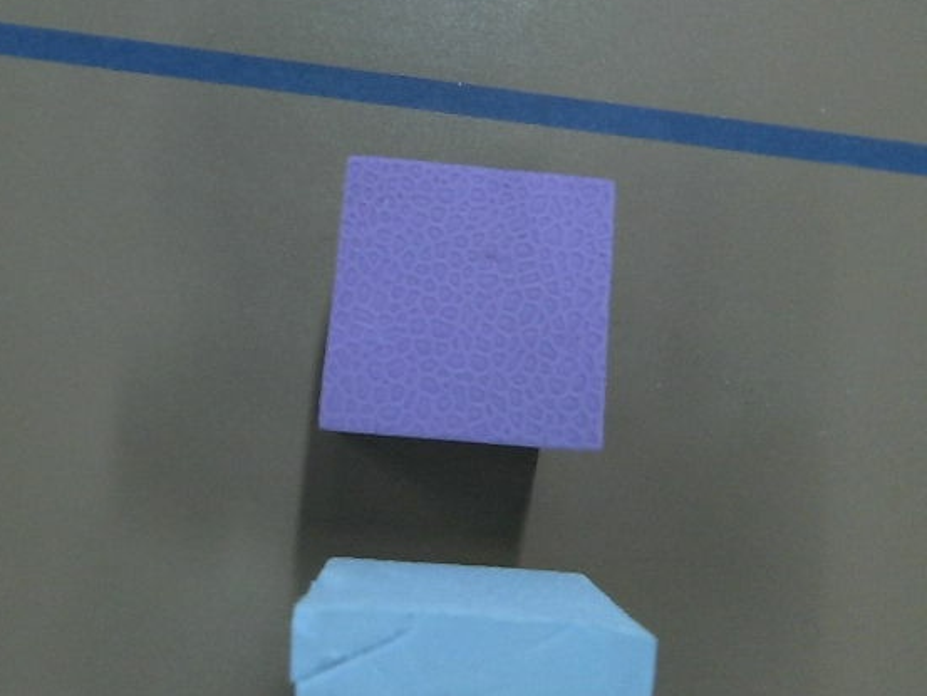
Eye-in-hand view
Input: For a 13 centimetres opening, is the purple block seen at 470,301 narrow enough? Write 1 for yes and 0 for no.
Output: 1
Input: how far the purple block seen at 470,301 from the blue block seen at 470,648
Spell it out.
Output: Seven centimetres.
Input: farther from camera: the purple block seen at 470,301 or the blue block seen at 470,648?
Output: The purple block.
